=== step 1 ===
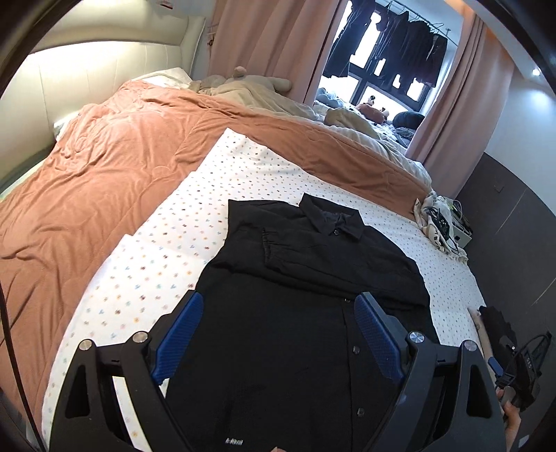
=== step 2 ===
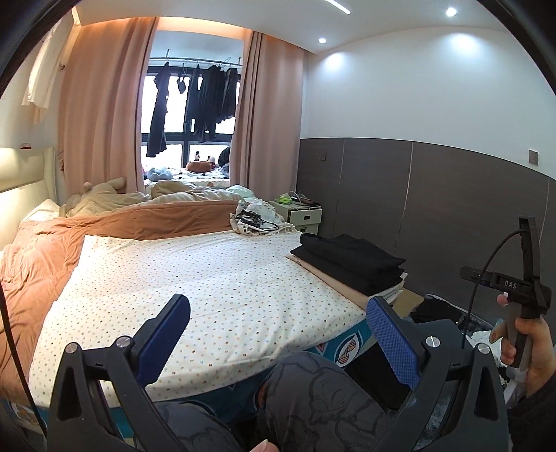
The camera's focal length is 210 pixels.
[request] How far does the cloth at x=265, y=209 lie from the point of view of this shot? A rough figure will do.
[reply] Close to 1.36 m.
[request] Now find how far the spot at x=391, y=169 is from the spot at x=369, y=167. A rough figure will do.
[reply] It's about 0.21 m.
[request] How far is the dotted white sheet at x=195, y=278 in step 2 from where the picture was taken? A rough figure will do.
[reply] It's 0.67 m away.
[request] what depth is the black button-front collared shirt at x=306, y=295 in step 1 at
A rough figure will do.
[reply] I'd estimate 0.35 m.
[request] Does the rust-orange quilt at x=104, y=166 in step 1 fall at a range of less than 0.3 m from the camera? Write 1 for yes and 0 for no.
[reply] 0
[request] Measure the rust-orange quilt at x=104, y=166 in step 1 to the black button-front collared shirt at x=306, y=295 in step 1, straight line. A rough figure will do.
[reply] Straight line: 0.59 m.
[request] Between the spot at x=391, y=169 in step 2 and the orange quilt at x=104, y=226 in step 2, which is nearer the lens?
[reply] the orange quilt at x=104, y=226 in step 2
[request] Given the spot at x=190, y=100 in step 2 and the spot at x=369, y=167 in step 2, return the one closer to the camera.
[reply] The spot at x=369, y=167 in step 2 is in front.
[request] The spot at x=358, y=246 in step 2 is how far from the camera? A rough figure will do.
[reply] Roughly 0.76 m.
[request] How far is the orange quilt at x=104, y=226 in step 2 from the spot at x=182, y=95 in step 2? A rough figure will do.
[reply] They're about 1.88 m apart.
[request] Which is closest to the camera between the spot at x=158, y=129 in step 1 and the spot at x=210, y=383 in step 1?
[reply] It's the spot at x=210, y=383 in step 1.
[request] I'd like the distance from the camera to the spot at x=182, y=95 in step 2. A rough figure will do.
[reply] Estimated at 1.89 m.
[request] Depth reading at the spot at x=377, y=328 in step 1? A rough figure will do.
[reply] The camera is 0.08 m from the spot at x=377, y=328 in step 1.
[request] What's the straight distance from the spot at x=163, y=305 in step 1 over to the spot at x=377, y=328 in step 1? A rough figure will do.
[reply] Straight line: 0.27 m.
